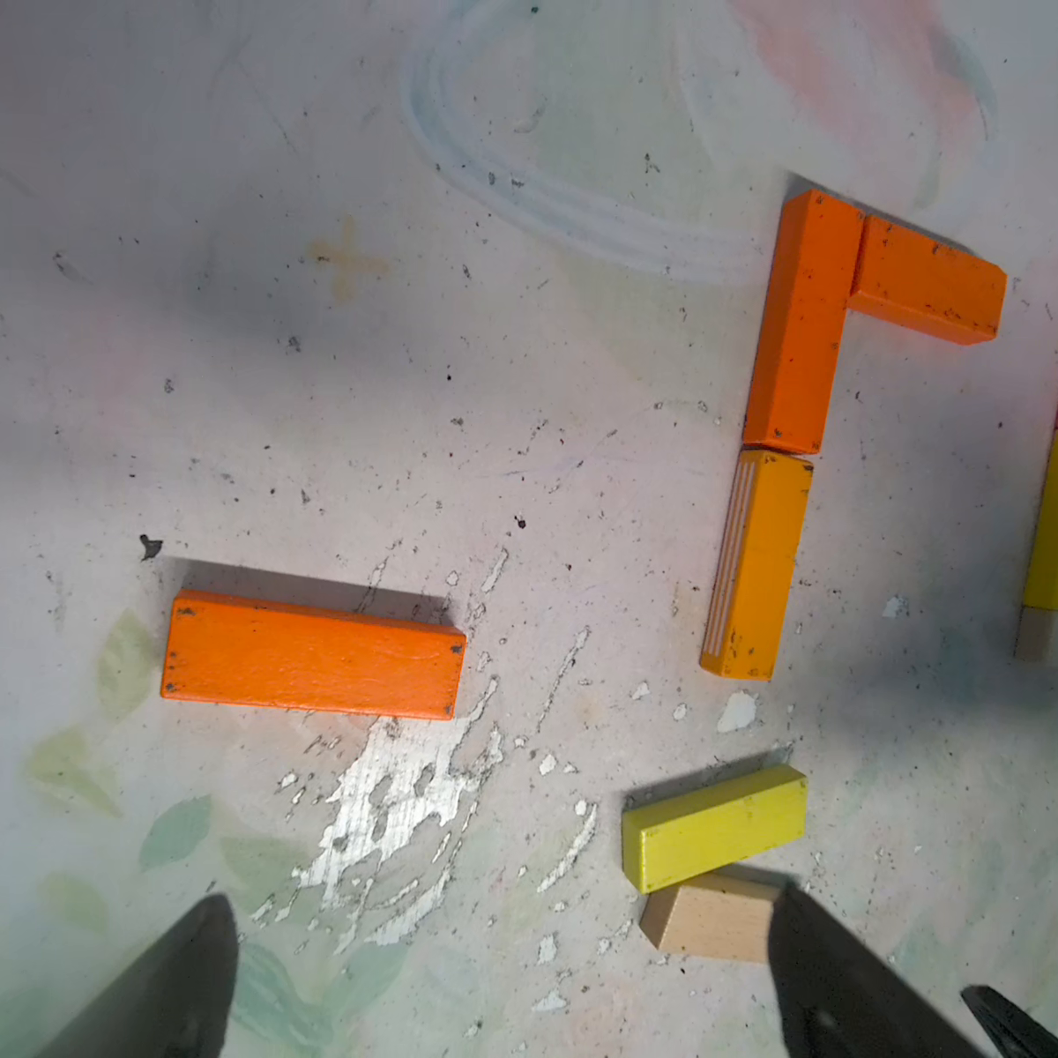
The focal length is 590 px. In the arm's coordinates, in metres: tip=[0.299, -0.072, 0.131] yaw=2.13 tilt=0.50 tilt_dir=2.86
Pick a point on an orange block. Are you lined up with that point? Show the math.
Orange block: at (282, 655)
Spot straight below the gripper: (379, 687)
Gap right in the picture ≈ -0.028 m
Gap up in the picture ≈ 0.013 m
Picture right, in the arm's axes = (cos(yaw), sin(yaw)) = (cos(2.13), sin(2.13)) = (-0.531, 0.848)
Picture up, in the arm's axes = (-sin(yaw), cos(yaw)) = (-0.848, -0.531)
Move = gap right × picture right + gap up × picture up = -0.028 × (-0.531, 0.848) + 0.013 × (-0.848, -0.531) = (0.004, -0.031) m
Target = tip + move = (0.299, -0.072) + (0.004, -0.031) = (0.303, -0.103) m
Distance to move = √(0.004² + (-0.031)²) = 0.031 m
Lined up (within 0.02 m)? 0.031 ≥ 0.02, so no
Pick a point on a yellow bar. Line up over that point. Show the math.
Yellow bar: at (728, 821)
Spot straight below the gripper: (379, 687)
Gap right in the picture ≈ 0.146 m
Gap up in the picture ≈ -0.075 m
Picture right, in the arm's axes = (cos(yaw), sin(yaw)) = (cos(2.13), sin(2.13)) = (-0.531, 0.848)
Picture up, in the arm's axes = (-sin(yaw), cos(yaw)) = (-0.848, -0.531)
Move = gap right × picture right + gap up × picture up = 0.146 × (-0.531, 0.848) + (-0.075) × (-0.848, -0.531) = (-0.014, 0.164) m
Target = tip + move = (0.299, -0.072) + (-0.014, 0.164) = (0.285, 0.092) m
Distance to move = √((-0.014)² + 0.164²) = 0.165 m
Lined up before the move (within 0.02 m)? 0.165 ≥ 0.02, so no
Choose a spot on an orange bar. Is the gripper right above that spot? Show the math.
Orange bar: at (928, 288)
Spot straight below the gripper: (379, 687)
Gap right in the picture ≈ 0.231 m
Gap up in the picture ≈ 0.134 m
Picture right, in the arm's axes = (cos(yaw), sin(yaw)) = (cos(2.13), sin(2.13)) = (-0.531, 0.848)
Picture up, in the arm's axes = (-sin(yaw), cos(yaw)) = (-0.848, -0.531)
Move = gap right × picture right + gap up × picture up = 0.231 × (-0.531, 0.848) + 0.134 × (-0.848, -0.531) = (-0.236, 0.125) m
Target = tip + move = (0.299, -0.072) + (-0.236, 0.125) = (0.063, 0.053) m
Distance to move = √((-0.236)² + 0.125²) = 0.267 m
Lined up (within 0.02 m)? 0.267 ≥ 0.02, so no
